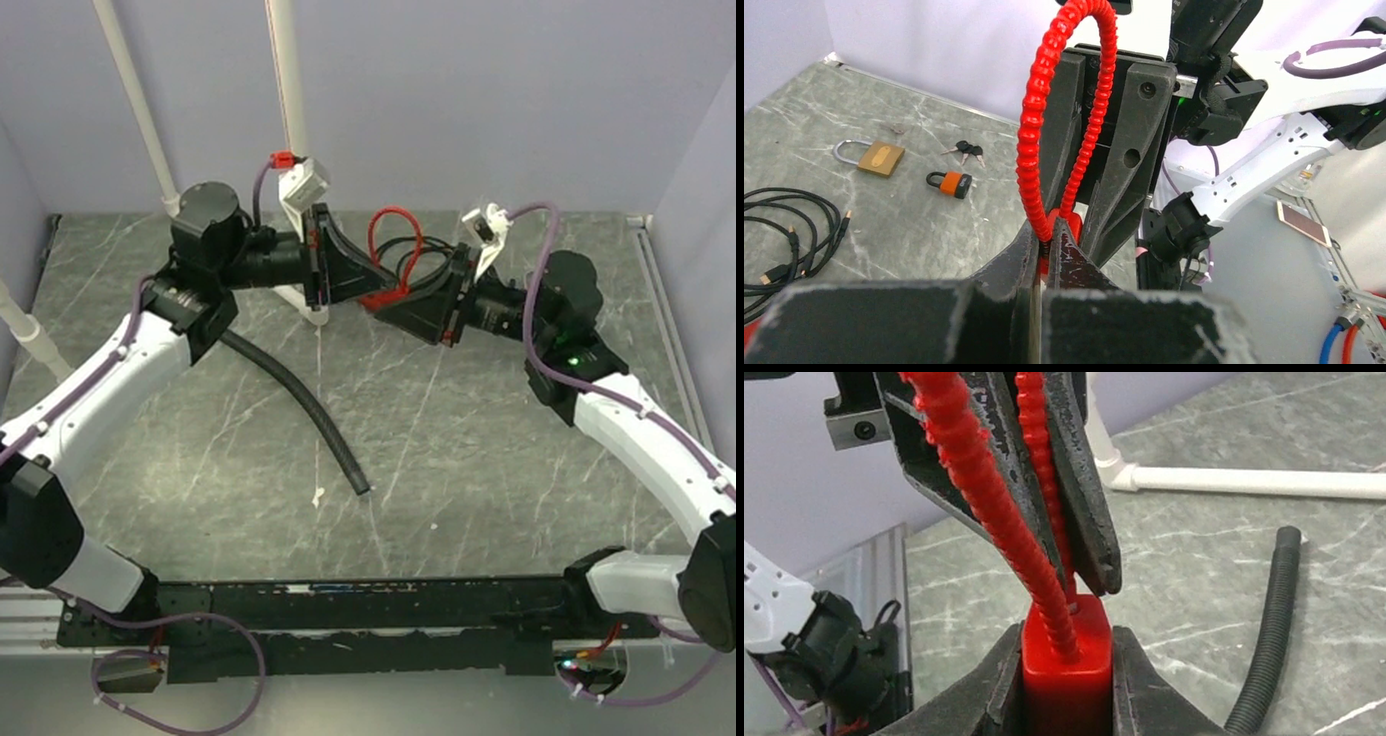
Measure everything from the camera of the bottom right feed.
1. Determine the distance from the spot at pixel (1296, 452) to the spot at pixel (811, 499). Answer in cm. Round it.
Approx. 63 cm.
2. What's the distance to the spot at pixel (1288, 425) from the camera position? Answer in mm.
Approx. 671 mm.
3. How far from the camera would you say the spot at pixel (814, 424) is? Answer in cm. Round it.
Approx. 72 cm.
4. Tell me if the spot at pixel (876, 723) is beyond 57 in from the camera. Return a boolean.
False
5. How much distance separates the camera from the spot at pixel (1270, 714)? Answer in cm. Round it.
Approx. 44 cm.
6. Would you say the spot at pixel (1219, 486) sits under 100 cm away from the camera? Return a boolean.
True
